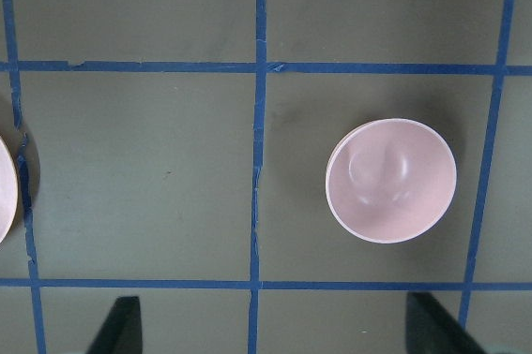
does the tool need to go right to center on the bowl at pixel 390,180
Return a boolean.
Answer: true
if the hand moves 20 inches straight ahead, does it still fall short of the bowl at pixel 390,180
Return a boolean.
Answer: false
